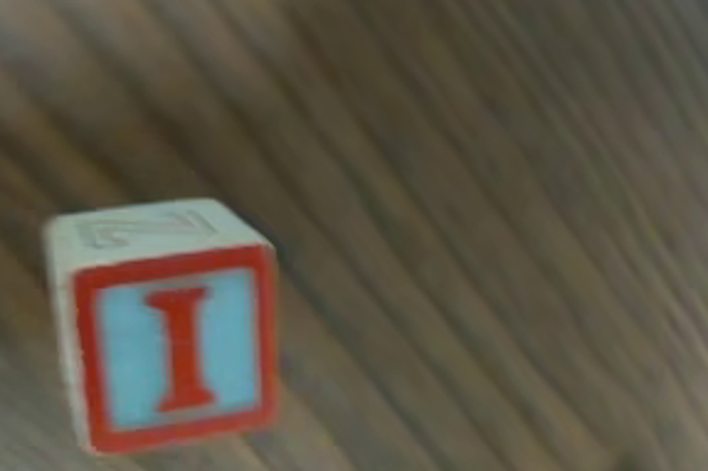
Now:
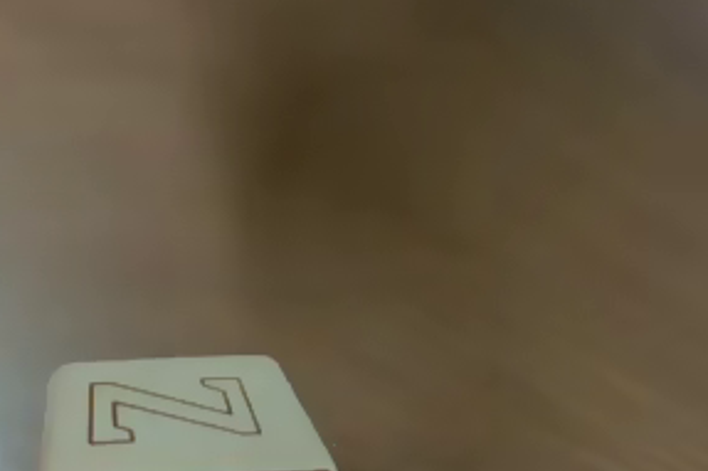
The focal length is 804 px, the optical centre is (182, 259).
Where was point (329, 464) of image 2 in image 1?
moved
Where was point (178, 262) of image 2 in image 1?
[607, 192]
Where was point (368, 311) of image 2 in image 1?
out of view
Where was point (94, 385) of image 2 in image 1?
moved
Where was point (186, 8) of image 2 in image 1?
out of view
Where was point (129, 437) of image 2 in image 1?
moved
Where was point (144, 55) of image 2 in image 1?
out of view
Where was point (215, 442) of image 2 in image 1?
moved
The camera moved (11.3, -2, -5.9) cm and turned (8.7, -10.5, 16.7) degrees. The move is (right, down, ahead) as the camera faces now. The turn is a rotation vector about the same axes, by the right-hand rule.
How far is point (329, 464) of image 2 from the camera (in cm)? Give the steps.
Match in image 1: it moved, so can't triangulate
Depth ~ 8.1 cm
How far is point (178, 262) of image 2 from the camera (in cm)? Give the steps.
Match in image 1: (607, 192)
Lens distortion: small
Corrected for the turn = (607, 192) rotated by (-8.7, 10.5, -16.7) degrees = (783, 157)
Shift in x = 783 - 178 = 605 px
Pixels from centre = 783 - 182 = 601 px
Depth = (focal length * move right - pixels from centre * move ahead) / shift = (804 * 11.3 - 601 * (-5.9)) / 605 = (9085.2 - (-3545.9)) / 605 = 12631.1 / 605 = 20.9 cm
